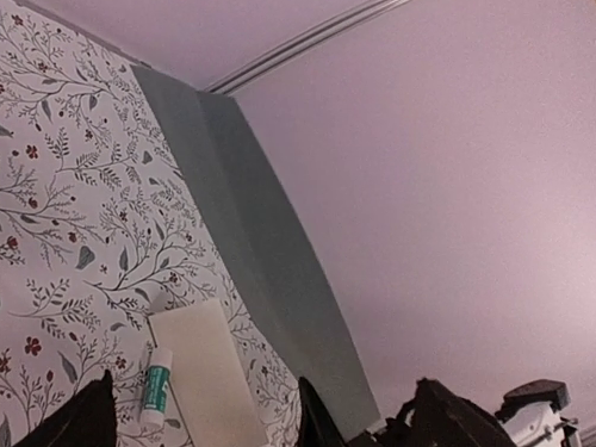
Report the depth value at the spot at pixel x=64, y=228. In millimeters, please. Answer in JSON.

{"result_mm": 366}

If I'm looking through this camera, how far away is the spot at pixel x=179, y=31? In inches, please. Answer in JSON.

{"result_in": 25.6}

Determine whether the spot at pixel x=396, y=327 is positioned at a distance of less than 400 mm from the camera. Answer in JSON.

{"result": false}

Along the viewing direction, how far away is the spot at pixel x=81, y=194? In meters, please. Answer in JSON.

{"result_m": 0.406}

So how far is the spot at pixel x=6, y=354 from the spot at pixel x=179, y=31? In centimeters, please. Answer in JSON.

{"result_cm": 60.2}

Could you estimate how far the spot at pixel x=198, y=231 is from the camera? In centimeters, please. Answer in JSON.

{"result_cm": 62.1}

